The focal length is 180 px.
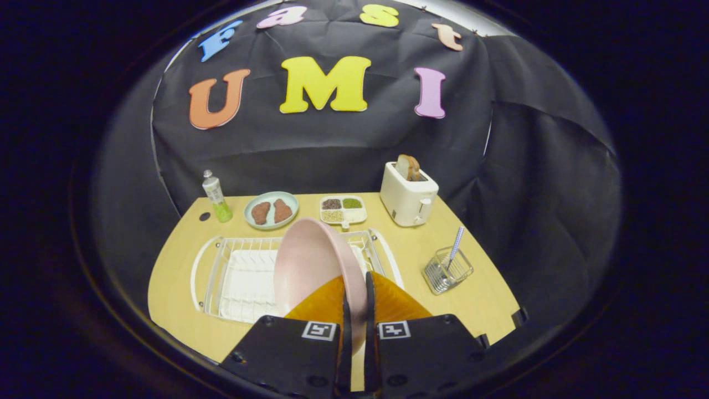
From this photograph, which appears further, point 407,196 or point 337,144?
point 337,144

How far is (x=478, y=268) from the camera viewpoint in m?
0.421

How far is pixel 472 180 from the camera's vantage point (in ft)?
2.978

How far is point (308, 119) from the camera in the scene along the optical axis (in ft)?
1.968

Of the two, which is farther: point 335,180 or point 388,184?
point 335,180

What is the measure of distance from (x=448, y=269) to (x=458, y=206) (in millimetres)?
794

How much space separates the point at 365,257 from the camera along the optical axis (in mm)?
457

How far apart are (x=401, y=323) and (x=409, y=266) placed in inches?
16.48

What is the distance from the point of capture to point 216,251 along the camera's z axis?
40.5 centimetres

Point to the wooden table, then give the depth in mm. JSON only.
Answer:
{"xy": [476, 299], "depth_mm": 330}

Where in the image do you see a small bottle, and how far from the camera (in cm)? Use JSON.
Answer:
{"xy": [216, 197], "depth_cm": 44.7}

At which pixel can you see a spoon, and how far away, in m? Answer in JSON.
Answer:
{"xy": [455, 246], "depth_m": 0.352}

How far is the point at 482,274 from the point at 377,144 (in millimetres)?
684

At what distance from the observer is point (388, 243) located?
519mm

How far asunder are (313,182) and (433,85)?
75.5 cm

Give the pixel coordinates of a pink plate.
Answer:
[310,266]

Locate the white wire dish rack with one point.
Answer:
[233, 277]

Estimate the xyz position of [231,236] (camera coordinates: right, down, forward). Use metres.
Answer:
(-0.428, 0.123, 0.476)

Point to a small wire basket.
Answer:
[446, 272]

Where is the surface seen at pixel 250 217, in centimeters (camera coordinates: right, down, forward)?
(-39.2, 5.4, 55.5)

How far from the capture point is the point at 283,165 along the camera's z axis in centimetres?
68.5

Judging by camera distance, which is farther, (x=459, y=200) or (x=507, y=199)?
(x=459, y=200)

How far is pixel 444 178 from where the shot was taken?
882 mm
